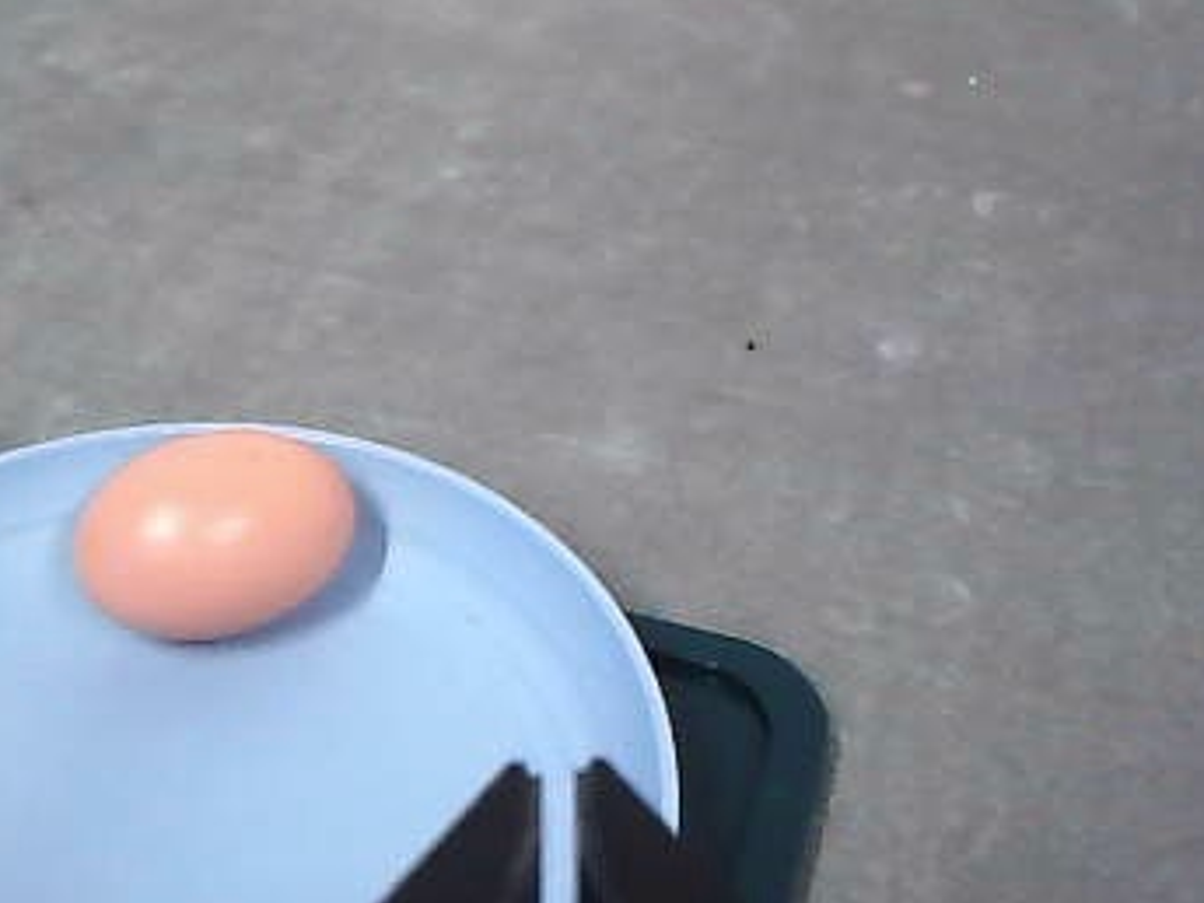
<question>Would turning the camera left swing it away from or toward the pinkish-brown egg seen at (229, 523)?
[A] away from
[B] toward</question>
<answer>[B]</answer>
<question>To back away from the pinkish-brown egg seen at (229, 523), should the gripper move toward the left or right side of the image?
[A] right
[B] left</question>
<answer>[A]</answer>
